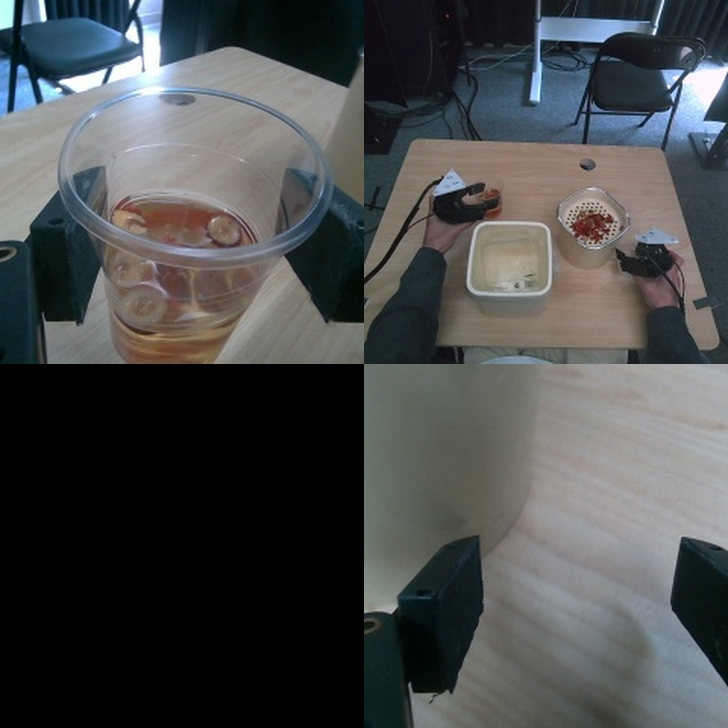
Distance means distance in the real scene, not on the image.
Report the point-to-point distance between pixel [3, 44] and pixel [131, 21].
=> about 0.42 metres
Would you say pixel [3, 44] lies more than 0.6 metres from where the camera is? (Y/N)
=> Y
Estimate depth: pixel [285, 56].
=> about 1.39 metres
How far from the camera would you say pixel [173, 29] is?
=> about 1.40 metres
